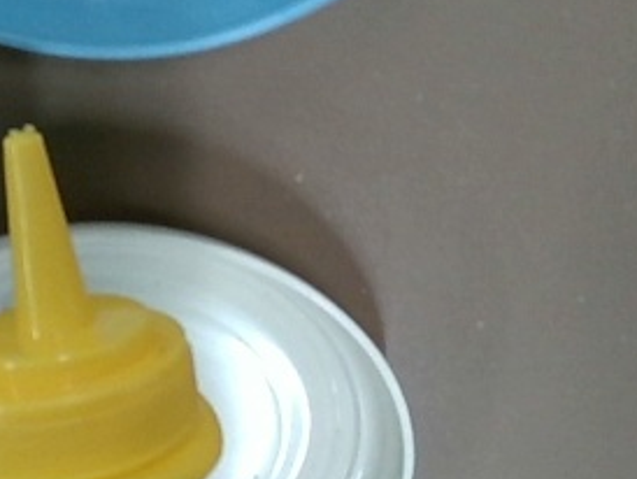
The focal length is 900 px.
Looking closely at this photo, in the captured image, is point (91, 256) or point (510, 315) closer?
point (91, 256)

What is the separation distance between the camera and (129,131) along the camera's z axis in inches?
10.07

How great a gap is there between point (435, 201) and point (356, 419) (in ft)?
0.25

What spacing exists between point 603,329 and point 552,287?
0.089 ft

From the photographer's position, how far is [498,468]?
0.34 meters

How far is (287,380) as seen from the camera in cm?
29.9

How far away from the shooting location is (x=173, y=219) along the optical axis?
0.890 ft

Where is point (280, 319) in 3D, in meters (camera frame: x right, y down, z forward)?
(-0.012, 0.025, 0.280)

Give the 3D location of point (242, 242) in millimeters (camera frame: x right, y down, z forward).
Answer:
(-24, 1, 279)

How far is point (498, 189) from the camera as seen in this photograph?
28.4 cm

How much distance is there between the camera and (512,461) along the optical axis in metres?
0.34

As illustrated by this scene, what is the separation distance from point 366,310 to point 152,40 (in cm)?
12.0

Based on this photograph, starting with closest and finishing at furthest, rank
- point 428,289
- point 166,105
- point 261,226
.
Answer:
1. point 166,105
2. point 261,226
3. point 428,289

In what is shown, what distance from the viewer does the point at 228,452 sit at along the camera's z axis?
31.5cm

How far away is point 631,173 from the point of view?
0.947 ft

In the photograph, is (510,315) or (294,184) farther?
(510,315)

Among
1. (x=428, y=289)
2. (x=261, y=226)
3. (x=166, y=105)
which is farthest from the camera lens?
(x=428, y=289)

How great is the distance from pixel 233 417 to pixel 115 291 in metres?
0.07

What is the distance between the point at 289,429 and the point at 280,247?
0.07m

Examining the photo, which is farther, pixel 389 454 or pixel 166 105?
pixel 389 454

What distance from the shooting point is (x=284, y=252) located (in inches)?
11.14

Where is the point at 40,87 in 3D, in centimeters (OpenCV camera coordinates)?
(-7.8, -4.3, 24.5)

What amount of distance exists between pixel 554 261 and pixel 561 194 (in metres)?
0.02
